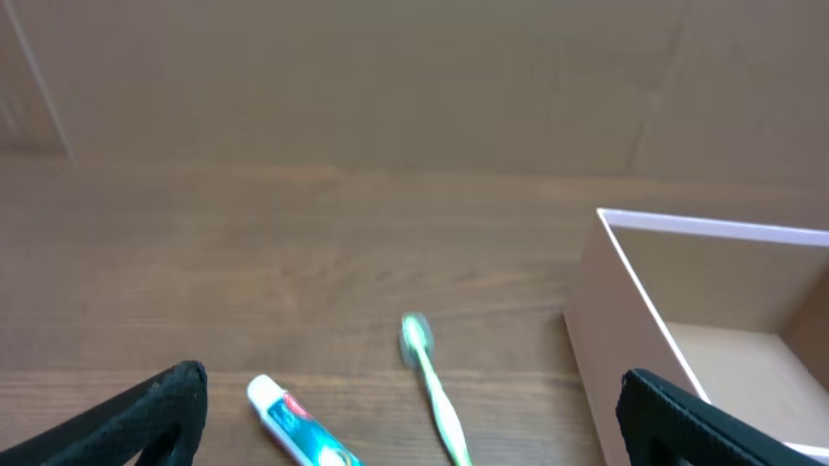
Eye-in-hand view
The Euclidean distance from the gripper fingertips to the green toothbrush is 9 inches.
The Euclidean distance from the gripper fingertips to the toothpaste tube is 7 inches.
